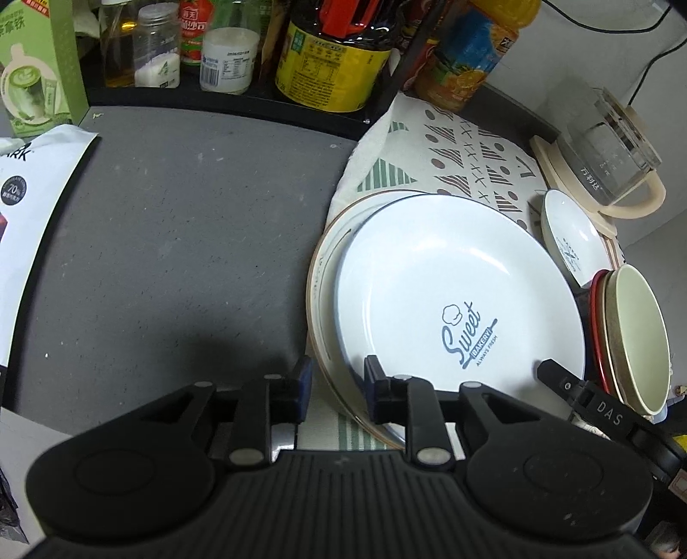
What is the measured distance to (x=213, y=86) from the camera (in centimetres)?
24.9

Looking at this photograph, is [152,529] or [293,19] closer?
[152,529]

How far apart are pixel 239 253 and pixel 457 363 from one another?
0.560ft

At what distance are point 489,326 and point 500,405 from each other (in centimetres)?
14.8

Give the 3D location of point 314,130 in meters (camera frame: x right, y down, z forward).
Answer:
(-0.026, -0.157, 0.294)

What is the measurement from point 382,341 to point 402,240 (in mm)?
71

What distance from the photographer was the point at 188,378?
0.181 metres

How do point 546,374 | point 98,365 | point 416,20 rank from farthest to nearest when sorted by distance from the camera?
1. point 416,20
2. point 546,374
3. point 98,365

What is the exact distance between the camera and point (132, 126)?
23.1 cm

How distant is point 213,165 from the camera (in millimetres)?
243

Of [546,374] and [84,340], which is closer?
[84,340]

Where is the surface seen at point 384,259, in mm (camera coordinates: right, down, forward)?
(28, -18, 206)

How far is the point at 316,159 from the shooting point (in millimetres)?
279

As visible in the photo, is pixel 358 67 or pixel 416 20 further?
pixel 416 20

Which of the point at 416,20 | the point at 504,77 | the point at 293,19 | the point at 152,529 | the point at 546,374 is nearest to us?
the point at 152,529

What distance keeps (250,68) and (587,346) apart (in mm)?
401

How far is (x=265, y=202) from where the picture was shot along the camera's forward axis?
0.245m

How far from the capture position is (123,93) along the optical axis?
0.731 feet

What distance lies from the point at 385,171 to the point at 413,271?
0.421ft

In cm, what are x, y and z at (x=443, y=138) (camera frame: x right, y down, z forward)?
(13.0, -18.7, 35.9)

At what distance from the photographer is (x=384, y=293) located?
202mm

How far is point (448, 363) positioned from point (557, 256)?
227 mm

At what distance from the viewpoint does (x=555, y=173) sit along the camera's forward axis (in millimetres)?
408
